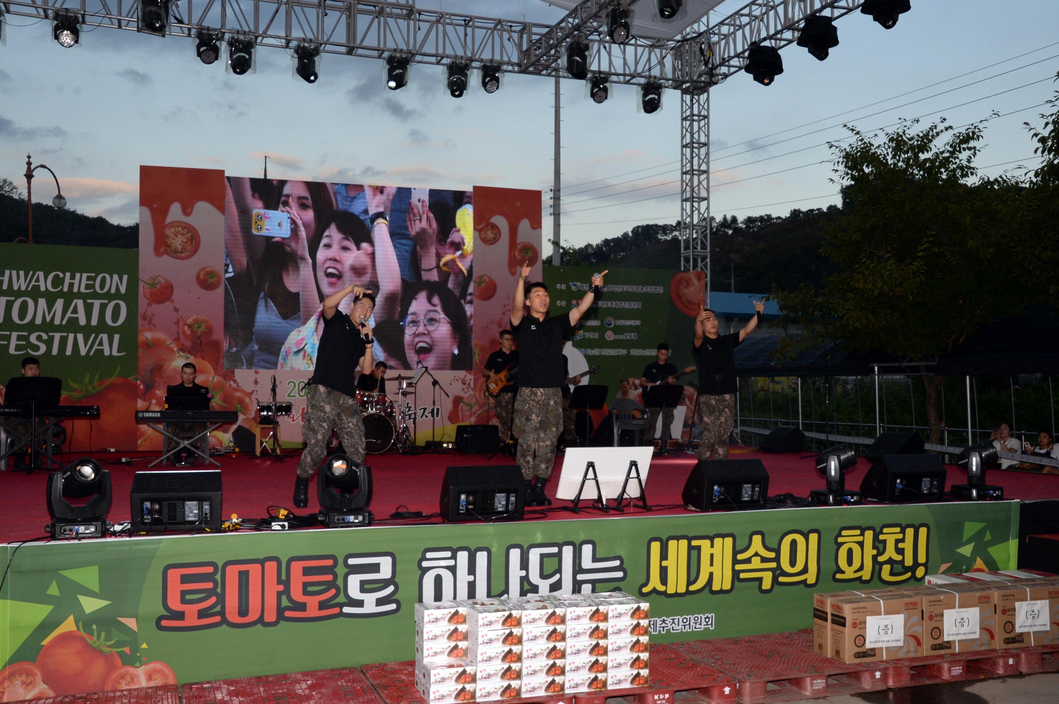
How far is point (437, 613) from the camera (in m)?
4.270
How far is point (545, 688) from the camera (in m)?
4.316
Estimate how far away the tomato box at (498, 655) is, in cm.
422.7
